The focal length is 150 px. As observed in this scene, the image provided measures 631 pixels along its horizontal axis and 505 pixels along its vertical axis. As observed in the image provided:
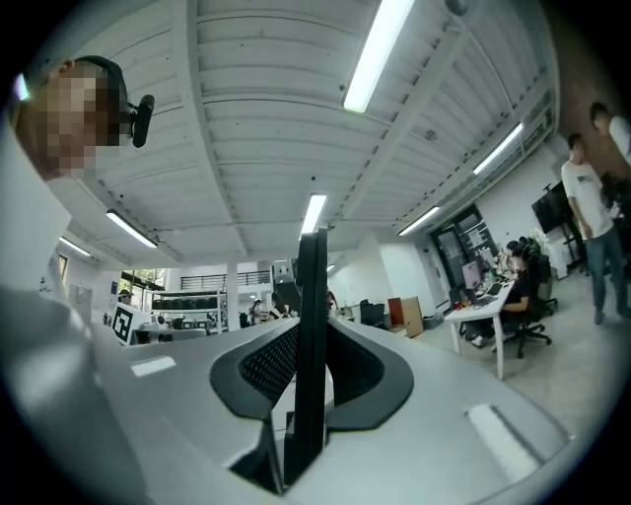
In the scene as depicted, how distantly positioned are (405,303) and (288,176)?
11.546 feet

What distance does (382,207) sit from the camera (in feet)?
9.970

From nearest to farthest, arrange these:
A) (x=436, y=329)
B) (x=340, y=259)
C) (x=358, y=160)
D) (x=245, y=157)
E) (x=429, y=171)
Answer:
(x=245, y=157), (x=358, y=160), (x=429, y=171), (x=436, y=329), (x=340, y=259)

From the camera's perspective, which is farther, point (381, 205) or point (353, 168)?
point (381, 205)

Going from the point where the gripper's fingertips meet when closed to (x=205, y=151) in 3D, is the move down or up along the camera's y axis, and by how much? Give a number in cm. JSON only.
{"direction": "up", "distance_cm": 97.1}

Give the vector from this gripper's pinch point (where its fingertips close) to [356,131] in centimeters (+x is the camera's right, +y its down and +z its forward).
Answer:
(48.0, -137.1, 131.7)

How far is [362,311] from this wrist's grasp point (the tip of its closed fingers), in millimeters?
4028

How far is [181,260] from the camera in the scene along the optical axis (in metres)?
3.236

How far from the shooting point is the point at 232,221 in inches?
88.40

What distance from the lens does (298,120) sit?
1.233 m

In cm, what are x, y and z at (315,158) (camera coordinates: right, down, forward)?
(1.1, -111.0, 171.0)

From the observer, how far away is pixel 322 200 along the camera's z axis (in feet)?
6.079

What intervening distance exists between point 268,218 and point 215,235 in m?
1.290

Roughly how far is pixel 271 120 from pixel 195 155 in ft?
3.115

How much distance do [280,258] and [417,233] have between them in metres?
4.372

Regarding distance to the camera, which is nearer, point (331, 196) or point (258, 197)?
point (258, 197)

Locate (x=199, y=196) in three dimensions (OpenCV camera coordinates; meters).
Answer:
(-1.700, -0.733, 1.806)

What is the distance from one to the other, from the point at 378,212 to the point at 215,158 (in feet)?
10.361

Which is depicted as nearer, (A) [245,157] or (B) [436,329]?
(A) [245,157]

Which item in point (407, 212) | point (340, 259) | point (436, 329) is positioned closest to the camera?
point (436, 329)

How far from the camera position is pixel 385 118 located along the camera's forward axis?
1278 mm

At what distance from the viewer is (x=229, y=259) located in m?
3.606

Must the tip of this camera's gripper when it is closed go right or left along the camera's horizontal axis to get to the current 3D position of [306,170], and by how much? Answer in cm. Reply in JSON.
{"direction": "left", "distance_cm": 11.3}

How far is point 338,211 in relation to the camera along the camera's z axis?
2.904 metres

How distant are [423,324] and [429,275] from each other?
153.6cm

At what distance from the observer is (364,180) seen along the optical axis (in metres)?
2.046

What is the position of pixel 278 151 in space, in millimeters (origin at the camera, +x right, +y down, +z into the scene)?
(-424, -1103, 1527)
